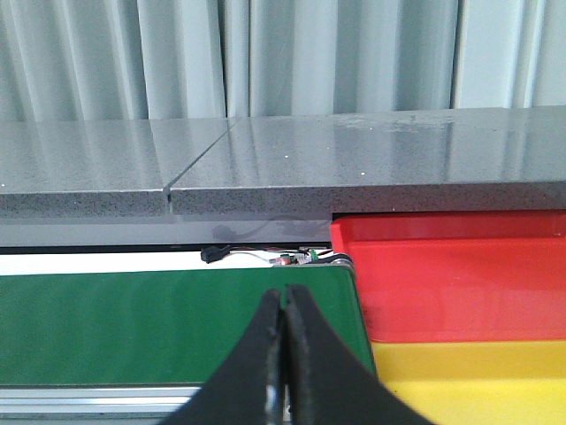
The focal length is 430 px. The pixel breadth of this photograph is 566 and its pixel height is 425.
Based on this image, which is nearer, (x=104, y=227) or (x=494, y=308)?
(x=494, y=308)

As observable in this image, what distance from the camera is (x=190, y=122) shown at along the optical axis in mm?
1102

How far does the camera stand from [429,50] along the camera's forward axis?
112.0cm

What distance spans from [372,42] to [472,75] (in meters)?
0.27

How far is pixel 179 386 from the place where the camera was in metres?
0.28

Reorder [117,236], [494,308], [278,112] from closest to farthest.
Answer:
[494,308], [117,236], [278,112]

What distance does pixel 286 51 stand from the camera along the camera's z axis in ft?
3.76

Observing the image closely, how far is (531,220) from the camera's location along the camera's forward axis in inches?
22.43

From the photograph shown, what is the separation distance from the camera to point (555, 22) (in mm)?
1043

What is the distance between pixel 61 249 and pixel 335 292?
462 mm

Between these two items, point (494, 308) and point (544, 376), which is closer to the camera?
point (544, 376)

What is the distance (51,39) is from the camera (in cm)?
119.1

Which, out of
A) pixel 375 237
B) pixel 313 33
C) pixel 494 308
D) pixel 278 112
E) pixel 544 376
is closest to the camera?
pixel 544 376

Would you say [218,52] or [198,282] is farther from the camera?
[218,52]

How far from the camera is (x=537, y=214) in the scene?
566mm

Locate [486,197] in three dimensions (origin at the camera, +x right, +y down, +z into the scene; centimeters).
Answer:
(26.2, -0.6, 55.5)

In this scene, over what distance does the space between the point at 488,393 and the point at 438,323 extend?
8.8 cm

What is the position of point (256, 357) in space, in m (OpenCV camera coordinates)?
(-0.004, 0.028, 0.080)

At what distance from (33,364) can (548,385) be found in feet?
1.29

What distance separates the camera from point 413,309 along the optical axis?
1.487 ft

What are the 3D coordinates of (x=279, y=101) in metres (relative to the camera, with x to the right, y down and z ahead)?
(-0.001, -0.275, 1.187)

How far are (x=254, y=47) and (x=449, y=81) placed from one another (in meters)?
0.51

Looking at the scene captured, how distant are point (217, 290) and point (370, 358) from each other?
0.15m
